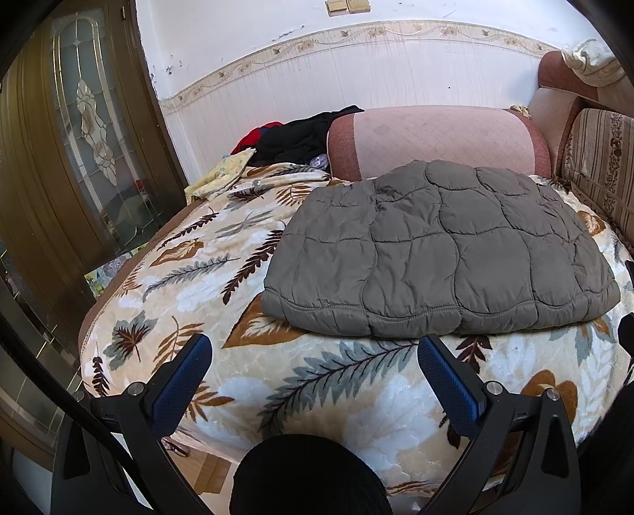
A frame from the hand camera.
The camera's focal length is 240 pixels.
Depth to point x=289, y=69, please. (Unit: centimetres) 80
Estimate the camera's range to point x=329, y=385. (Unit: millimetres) 250
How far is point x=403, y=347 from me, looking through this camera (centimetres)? 26
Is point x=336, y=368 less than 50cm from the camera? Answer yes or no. yes
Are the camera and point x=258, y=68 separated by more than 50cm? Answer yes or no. yes
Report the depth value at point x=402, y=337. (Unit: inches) 10
